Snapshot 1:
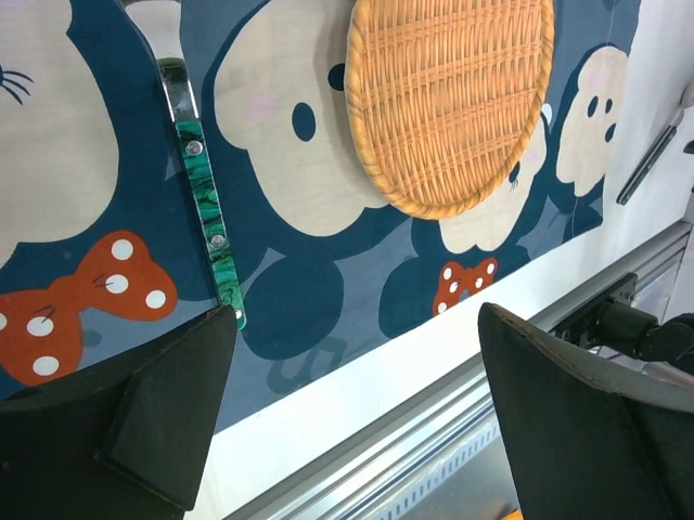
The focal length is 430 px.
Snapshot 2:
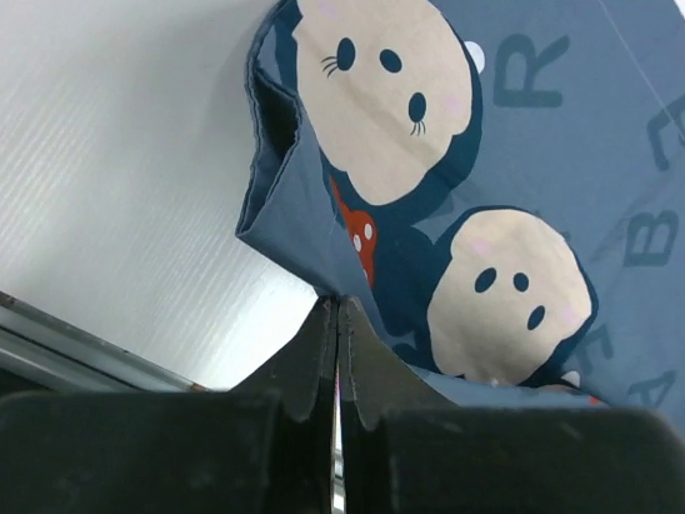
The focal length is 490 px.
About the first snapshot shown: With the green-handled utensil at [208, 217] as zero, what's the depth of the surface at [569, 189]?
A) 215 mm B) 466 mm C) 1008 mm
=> A
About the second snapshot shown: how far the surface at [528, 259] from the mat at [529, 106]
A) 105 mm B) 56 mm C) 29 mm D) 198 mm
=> A
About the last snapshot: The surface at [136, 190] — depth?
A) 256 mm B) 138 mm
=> A
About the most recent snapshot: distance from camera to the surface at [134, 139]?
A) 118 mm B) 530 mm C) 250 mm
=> C
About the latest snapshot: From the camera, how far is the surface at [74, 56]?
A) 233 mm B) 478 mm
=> A
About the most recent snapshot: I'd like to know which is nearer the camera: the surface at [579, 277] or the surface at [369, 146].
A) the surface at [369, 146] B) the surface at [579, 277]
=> A
